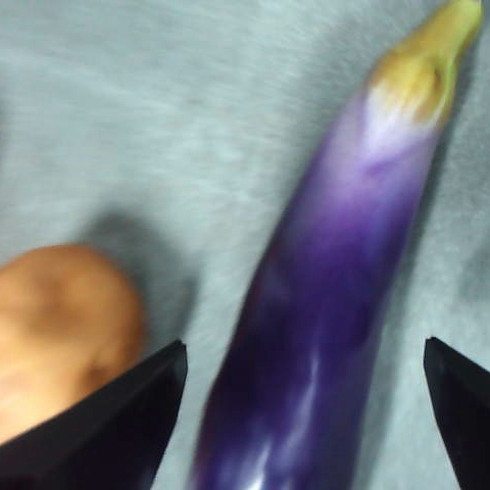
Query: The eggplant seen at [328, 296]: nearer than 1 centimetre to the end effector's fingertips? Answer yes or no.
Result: no
